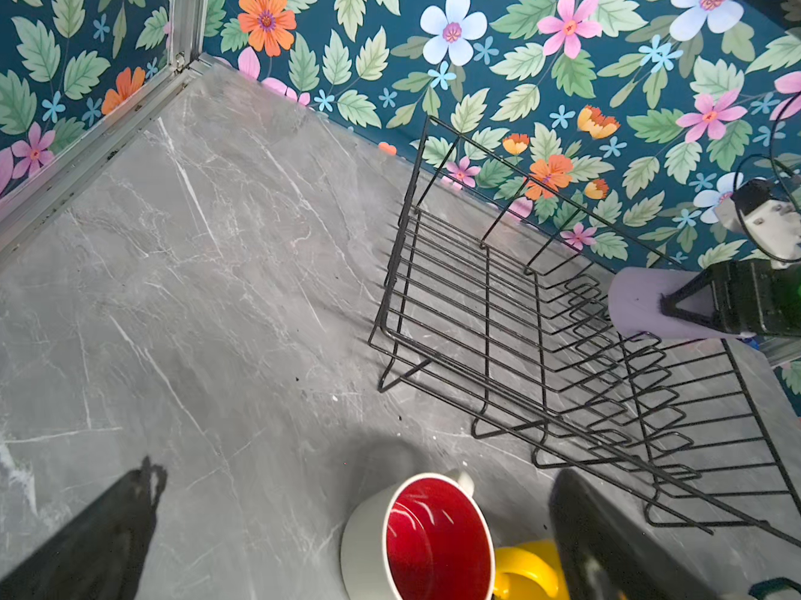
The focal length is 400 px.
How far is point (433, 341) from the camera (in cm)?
46.4
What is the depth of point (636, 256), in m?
0.73
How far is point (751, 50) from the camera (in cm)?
50.2
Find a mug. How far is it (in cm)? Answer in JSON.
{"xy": [415, 540], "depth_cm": 33.2}
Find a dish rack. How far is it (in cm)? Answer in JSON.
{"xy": [639, 410], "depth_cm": 50.2}
